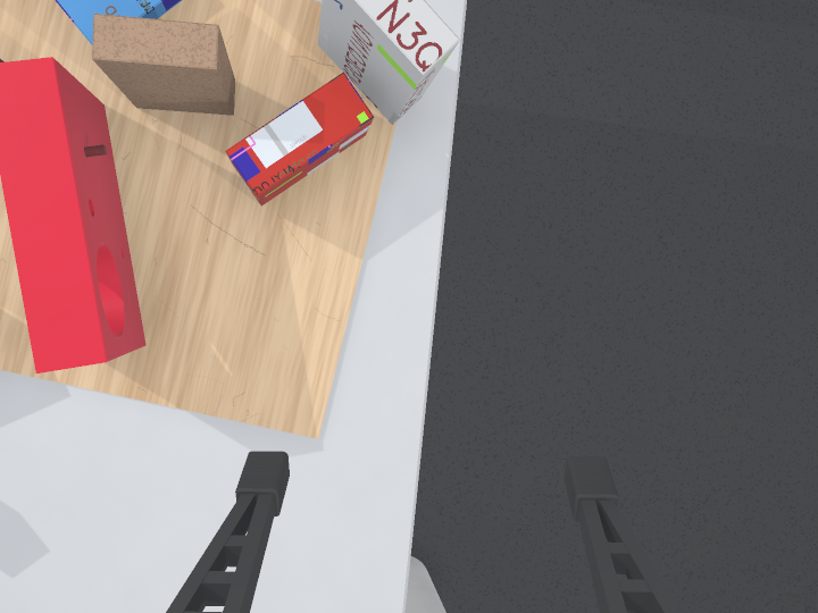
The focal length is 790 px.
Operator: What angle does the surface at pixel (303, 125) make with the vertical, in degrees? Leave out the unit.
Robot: 90
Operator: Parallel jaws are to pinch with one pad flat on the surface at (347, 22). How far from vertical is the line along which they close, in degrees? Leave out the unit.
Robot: 90
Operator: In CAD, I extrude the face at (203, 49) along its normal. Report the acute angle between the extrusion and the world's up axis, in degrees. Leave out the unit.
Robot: 0
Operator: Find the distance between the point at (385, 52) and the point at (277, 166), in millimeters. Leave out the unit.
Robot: 82
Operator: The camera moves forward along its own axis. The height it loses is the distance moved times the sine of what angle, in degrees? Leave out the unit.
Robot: 82
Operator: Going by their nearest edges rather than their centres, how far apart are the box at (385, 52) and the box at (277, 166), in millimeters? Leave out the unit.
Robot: 12
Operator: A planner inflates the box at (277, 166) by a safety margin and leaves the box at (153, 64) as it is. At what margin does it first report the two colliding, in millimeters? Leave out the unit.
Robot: 24
